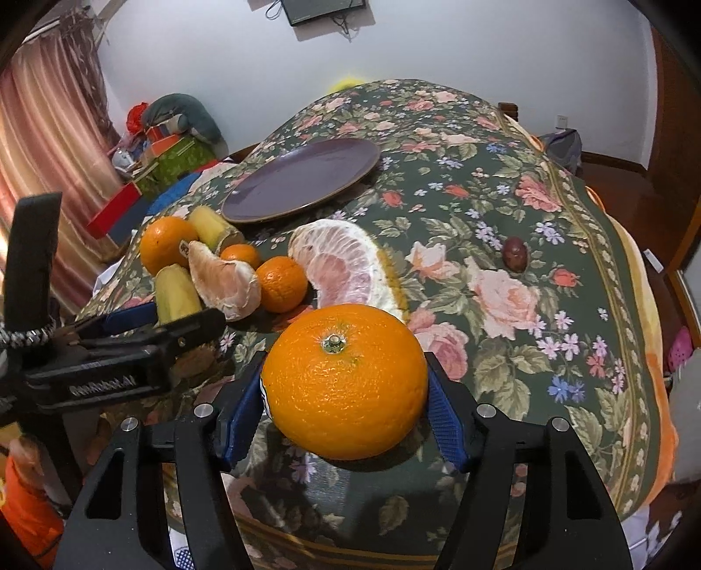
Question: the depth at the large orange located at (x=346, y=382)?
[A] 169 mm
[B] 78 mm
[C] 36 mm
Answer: B

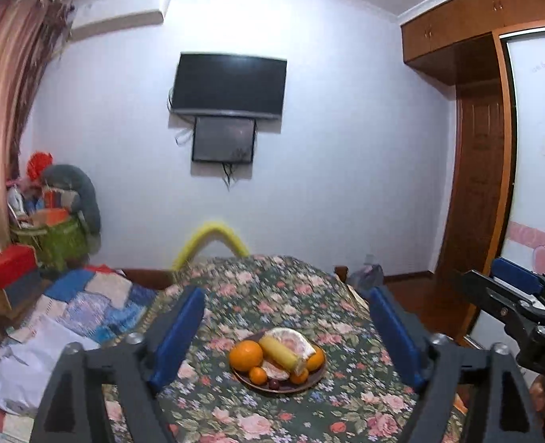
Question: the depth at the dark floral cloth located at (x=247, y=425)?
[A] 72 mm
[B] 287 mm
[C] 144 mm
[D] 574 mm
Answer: B

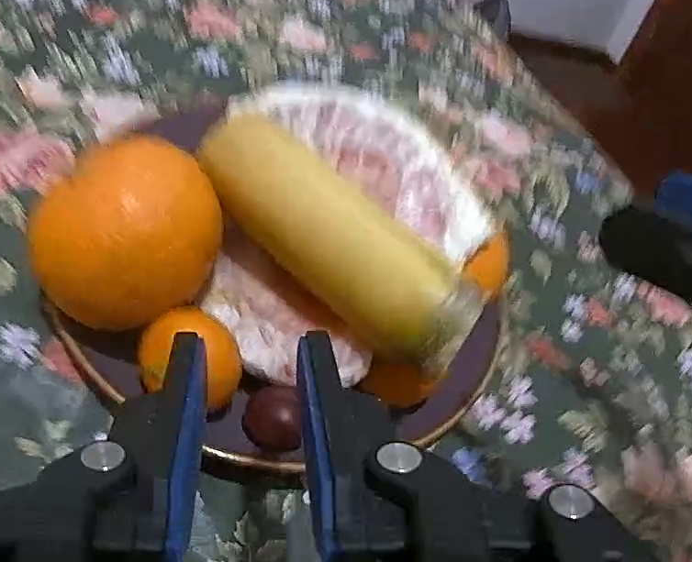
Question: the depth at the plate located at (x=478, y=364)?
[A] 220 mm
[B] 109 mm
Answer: A

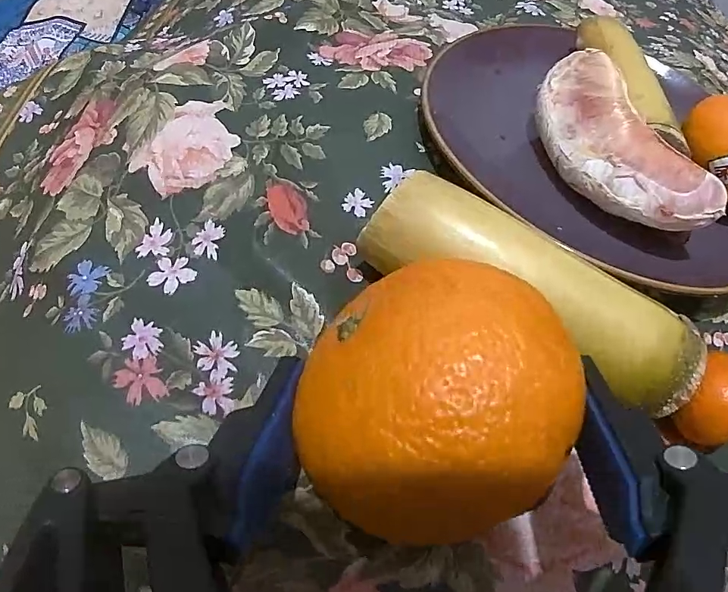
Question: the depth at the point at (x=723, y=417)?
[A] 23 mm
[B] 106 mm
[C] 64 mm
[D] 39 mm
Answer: B

